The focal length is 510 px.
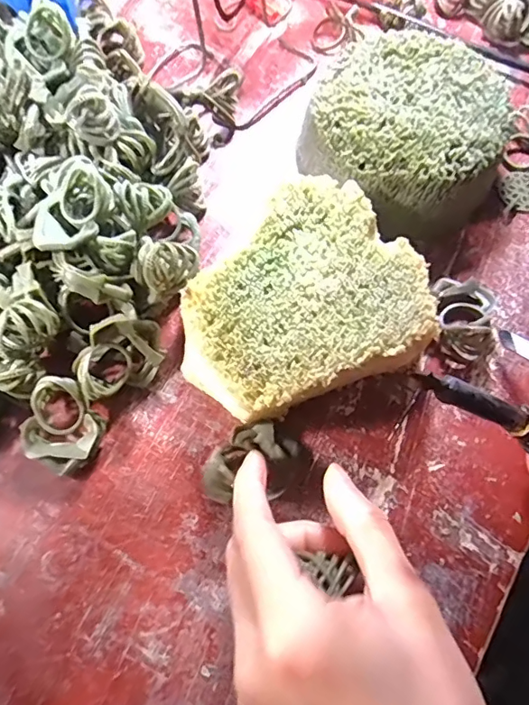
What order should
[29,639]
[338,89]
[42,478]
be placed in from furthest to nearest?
[338,89], [42,478], [29,639]

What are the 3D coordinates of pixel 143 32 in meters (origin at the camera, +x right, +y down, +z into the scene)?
(-0.079, -0.210, 0.332)

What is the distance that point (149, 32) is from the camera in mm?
333

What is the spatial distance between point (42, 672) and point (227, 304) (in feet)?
0.555

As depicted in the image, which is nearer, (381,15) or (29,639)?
(29,639)

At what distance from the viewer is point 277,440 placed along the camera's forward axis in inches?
9.10

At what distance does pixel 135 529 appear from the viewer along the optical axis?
0.225 metres

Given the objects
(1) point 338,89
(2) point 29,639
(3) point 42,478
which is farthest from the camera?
(1) point 338,89

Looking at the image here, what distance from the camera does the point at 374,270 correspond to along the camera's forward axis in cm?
22.5

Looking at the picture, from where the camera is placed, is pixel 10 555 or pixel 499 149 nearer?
pixel 10 555

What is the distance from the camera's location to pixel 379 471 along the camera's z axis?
23.5 cm

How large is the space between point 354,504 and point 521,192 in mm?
215

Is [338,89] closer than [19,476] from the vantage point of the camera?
No

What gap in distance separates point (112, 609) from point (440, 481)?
15.5 cm

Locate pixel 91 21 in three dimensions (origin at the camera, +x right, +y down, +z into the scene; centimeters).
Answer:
(-10.6, -20.3, 30.9)

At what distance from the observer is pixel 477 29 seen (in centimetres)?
33.4

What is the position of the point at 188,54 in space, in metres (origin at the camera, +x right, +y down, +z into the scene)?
(-0.049, -0.193, 0.326)

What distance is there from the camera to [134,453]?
23.7 cm

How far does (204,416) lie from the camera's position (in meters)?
0.244

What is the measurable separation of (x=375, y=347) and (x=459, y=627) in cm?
12.3

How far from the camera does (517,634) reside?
35.3 centimetres

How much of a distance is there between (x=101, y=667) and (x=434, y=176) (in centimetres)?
26.4

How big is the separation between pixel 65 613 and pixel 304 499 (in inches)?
4.40
